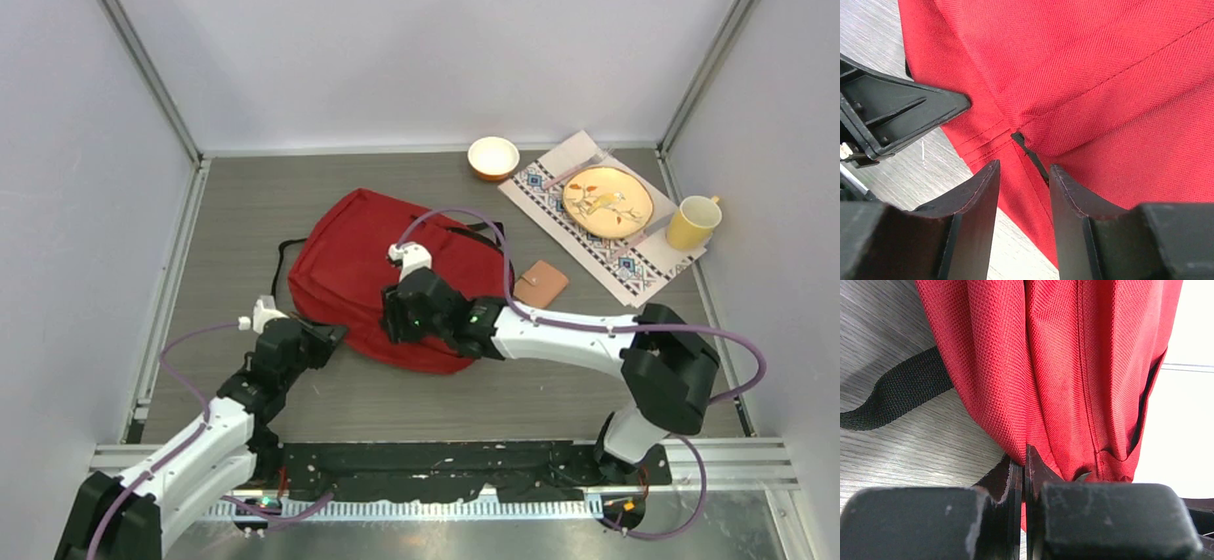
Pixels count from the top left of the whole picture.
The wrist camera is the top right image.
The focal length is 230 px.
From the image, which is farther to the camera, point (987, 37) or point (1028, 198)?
point (1028, 198)

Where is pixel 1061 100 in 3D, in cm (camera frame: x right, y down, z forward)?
(1.9, -2.2, 13.1)

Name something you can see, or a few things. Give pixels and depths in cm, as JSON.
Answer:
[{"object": "red cloth", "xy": [1102, 71], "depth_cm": 12.7}]

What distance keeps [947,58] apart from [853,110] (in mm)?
81

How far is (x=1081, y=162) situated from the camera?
152 mm

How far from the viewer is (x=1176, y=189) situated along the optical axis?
0.141 meters

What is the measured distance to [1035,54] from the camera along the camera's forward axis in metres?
0.140

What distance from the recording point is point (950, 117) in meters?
0.193

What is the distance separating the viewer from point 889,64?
309 mm

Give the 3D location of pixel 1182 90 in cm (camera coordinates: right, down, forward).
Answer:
(8.5, -2.7, 12.4)

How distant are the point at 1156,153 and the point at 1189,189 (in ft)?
0.098

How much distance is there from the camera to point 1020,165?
0.642 ft

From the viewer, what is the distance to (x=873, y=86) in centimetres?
17.2

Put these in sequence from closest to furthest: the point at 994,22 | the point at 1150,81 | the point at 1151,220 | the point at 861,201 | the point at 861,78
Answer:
1. the point at 1151,220
2. the point at 1150,81
3. the point at 994,22
4. the point at 861,78
5. the point at 861,201

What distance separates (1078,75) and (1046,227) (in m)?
0.125

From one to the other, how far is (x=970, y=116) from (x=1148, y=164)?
0.145 m

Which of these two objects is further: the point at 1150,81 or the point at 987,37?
the point at 987,37

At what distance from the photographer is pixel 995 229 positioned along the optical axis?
26.4cm
